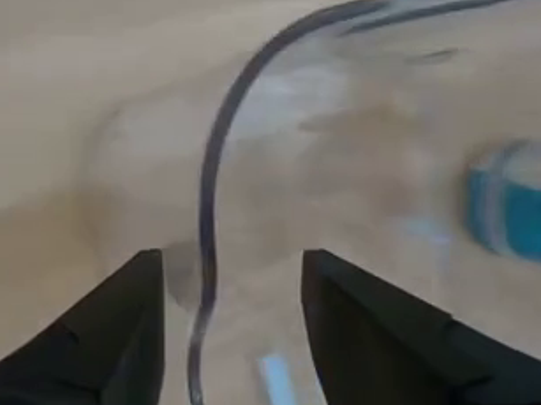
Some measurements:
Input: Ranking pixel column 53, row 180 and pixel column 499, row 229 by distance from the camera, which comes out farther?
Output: It would be pixel column 499, row 229.
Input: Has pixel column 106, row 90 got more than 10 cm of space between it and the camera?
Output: yes
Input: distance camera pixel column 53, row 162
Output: I'd estimate 18.0 cm.
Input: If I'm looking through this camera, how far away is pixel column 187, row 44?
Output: I'd say 20.0 cm.
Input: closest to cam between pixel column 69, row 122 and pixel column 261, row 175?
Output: It looks like pixel column 69, row 122 is nearer.
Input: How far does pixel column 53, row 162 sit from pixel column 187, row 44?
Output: Best guess: 6.3 cm.
